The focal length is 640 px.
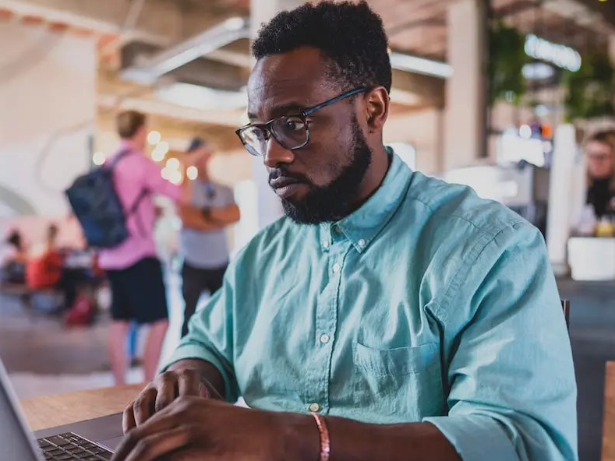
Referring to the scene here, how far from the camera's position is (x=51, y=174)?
7184 mm

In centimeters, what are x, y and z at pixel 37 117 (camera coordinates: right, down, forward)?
(-300, -126, 696)

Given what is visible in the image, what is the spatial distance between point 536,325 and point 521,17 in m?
6.66

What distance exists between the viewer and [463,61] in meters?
5.80

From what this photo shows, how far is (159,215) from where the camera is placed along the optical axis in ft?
14.6

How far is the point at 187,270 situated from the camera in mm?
3841

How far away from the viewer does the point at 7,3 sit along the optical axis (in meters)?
5.64

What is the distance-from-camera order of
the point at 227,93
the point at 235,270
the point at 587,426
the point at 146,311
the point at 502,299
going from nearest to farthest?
1. the point at 502,299
2. the point at 235,270
3. the point at 587,426
4. the point at 146,311
5. the point at 227,93

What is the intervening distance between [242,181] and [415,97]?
20.9ft

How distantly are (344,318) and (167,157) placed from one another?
908cm

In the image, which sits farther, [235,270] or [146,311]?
[146,311]

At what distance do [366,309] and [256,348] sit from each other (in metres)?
0.23

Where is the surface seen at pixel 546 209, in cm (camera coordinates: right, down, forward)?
(101, -9, 281)

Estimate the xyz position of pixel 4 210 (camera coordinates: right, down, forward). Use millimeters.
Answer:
(-3366, -221, 6918)

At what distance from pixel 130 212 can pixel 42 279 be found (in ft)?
15.4

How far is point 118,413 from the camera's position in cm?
104

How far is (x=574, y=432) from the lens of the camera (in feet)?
2.78

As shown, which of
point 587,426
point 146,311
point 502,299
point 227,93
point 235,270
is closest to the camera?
point 502,299

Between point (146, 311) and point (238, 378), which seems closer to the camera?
point (238, 378)

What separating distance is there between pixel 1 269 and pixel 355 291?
7.78m

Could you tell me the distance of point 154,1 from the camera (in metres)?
6.45

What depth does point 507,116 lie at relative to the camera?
339 inches

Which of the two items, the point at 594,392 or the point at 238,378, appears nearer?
the point at 238,378
